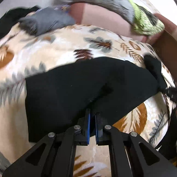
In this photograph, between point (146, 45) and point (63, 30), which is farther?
point (146, 45)

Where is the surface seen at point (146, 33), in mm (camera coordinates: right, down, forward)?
(541, -530, 515)

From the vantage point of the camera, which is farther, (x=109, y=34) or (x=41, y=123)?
(x=109, y=34)

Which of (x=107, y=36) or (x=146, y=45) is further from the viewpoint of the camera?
(x=146, y=45)

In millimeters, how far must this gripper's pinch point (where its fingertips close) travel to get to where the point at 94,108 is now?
5

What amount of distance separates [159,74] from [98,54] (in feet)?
0.860

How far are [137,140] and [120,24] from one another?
0.729 metres

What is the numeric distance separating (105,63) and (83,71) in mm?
64

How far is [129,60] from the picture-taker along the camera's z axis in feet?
1.015

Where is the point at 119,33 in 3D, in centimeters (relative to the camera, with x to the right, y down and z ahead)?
(24.9, -45.7, 54.2)

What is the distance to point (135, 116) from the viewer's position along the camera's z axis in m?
0.172

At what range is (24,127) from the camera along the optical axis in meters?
0.098

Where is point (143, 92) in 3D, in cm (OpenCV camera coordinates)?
(14.5, 1.2, 18.8)

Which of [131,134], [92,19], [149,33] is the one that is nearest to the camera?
[131,134]

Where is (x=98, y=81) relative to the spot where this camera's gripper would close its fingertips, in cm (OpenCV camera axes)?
(1.4, -4.8, 2.6)

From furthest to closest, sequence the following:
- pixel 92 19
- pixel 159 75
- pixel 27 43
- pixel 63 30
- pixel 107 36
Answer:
pixel 92 19 → pixel 107 36 → pixel 63 30 → pixel 159 75 → pixel 27 43

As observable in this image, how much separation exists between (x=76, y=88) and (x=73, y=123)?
0.056m

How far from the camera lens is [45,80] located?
0.410 ft

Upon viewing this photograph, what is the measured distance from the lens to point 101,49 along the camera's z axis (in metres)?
0.284

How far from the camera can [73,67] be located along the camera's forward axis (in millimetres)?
157

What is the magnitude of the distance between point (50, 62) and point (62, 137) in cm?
17.0

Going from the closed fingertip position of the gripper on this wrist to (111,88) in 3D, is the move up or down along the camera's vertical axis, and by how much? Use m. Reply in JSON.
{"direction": "up", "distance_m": 0.035}

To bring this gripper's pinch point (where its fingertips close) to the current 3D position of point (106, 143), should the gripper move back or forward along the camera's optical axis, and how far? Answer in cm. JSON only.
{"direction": "back", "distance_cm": 7.0}

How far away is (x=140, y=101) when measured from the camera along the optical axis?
0.176 meters

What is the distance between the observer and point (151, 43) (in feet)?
2.219

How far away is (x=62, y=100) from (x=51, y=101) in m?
0.017

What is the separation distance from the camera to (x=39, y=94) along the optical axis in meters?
0.116
